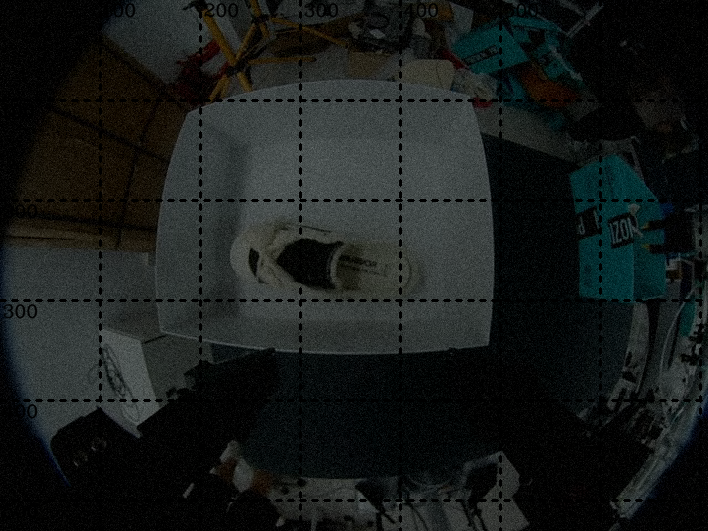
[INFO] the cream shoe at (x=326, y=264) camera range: 26.6 centimetres
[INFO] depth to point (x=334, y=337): 24.6 centimetres
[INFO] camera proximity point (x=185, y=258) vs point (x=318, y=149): point (x=185, y=258)
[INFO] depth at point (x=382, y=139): 34.0 centimetres
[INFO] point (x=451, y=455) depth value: 34.9 centimetres
